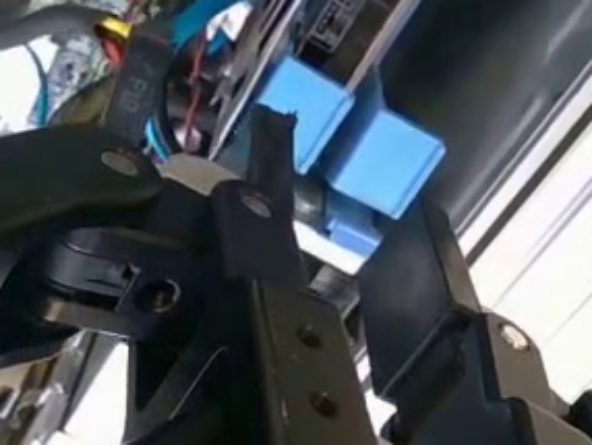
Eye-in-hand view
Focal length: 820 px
For the log: distance between the surface at (578, 3) and the surface at (131, 243)?
Options: 84 millimetres | 165 millimetres | 117 millimetres | 60 millimetres
165 millimetres
does the surface at (272, 164) exceed 260 millimetres in distance from the camera
Options: Yes | No
No
Does the camera see the surface at (477, 205) from a shorter distance than the surface at (131, 243)?
Options: No | Yes
No
